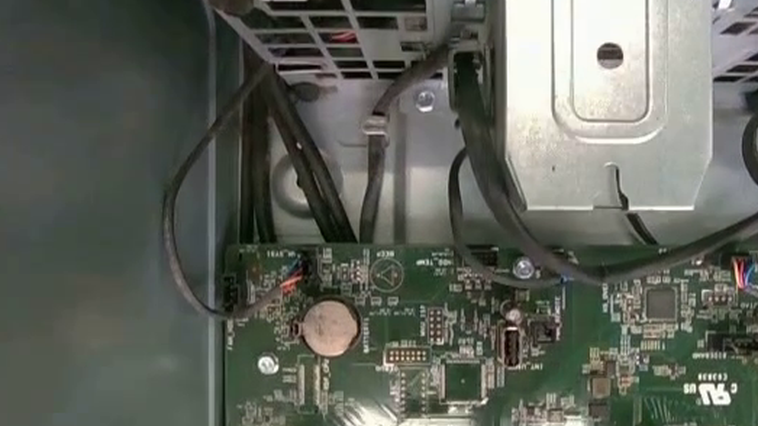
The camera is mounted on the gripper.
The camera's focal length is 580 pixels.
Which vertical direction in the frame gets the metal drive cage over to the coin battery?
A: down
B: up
A
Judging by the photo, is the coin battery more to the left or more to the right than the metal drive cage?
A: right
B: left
B
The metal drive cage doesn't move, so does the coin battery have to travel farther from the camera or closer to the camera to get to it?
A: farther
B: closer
B
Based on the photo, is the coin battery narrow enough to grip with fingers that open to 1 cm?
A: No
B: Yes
A
